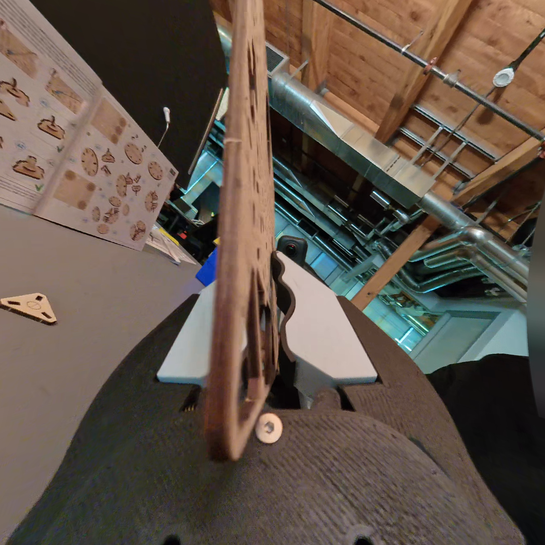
Q: Is the point at 352,77 less than 1 m out from the lens? (Y/N)
A: N
Q: Say which is more distant from the camera: the point at 284,333 or the point at 461,34.
A: the point at 461,34
Q: Depth to the point at 359,137, please.
A: 2.679 m
Q: Could you work out the distance between the point at 359,137 and the point at 352,77?
A: 0.935 m
Q: How far does the point at 269,300 lie from the point of view of this shot?
A: 0.104 m
Q: Depth reading at the point at 213,62?
A: 0.458 m
Q: Where along the depth axis is the point at 15,185, counting from the camera?
A: 0.226 m
